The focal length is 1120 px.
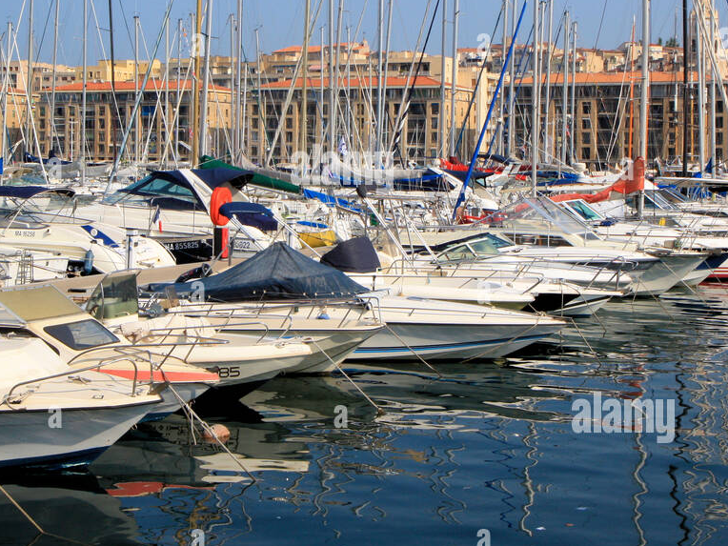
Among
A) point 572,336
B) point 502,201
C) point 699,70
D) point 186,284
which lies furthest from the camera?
point 699,70

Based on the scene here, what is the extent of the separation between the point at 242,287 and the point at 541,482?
675 centimetres

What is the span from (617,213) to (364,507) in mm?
24228

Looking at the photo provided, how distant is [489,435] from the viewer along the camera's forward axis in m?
13.9

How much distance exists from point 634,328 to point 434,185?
1922cm

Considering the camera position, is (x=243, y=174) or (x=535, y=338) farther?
(x=243, y=174)

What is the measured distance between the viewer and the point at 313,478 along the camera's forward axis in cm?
1203

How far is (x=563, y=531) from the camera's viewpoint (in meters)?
10.3

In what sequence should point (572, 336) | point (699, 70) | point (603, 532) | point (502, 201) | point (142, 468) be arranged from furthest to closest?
point (699, 70) > point (502, 201) > point (572, 336) > point (142, 468) > point (603, 532)

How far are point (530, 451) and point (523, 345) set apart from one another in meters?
5.29

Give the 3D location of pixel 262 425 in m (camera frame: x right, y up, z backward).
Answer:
(-1.29, -1.93, -14.32)

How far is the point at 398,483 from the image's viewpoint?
1178cm

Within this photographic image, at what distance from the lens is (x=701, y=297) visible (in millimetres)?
27247

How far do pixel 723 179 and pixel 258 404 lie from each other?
32.6 meters

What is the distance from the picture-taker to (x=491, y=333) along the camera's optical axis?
1799 cm

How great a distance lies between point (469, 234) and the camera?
27497mm

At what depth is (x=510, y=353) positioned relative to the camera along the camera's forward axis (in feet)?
61.8

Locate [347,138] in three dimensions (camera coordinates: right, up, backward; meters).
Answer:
(-0.71, 5.76, -47.98)

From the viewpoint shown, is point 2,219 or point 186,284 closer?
point 186,284

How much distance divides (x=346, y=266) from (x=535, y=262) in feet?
16.1

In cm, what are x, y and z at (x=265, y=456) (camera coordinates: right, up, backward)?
(-112, -209, -1290)

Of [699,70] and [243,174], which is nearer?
[243,174]

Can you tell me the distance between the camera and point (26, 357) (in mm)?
12706
